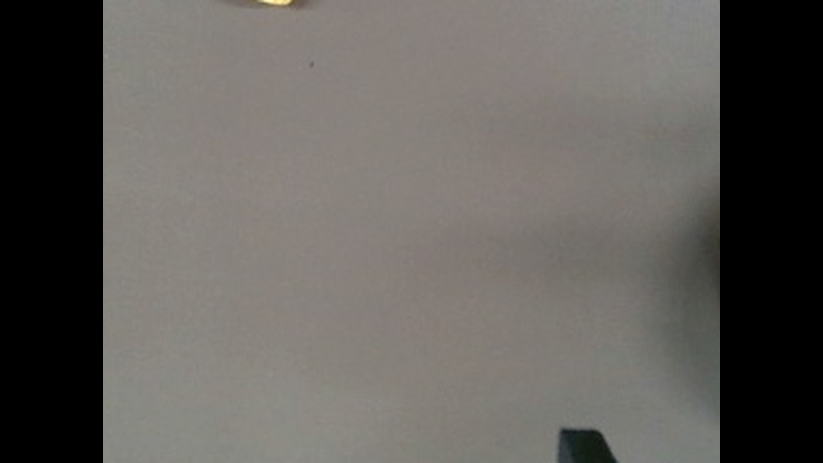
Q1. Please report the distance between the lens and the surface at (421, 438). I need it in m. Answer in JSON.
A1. {"answer_m": 0.656}

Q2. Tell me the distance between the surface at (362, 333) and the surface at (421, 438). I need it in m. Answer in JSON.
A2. {"answer_m": 0.099}

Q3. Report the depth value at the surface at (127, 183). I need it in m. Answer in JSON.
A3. {"answer_m": 0.566}

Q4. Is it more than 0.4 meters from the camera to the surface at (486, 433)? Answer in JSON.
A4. {"answer": true}

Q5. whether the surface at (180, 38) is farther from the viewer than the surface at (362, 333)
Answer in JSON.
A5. {"answer": false}

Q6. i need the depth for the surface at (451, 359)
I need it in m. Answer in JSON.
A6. {"answer_m": 0.633}

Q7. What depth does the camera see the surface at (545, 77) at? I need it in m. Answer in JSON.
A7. {"answer_m": 0.558}

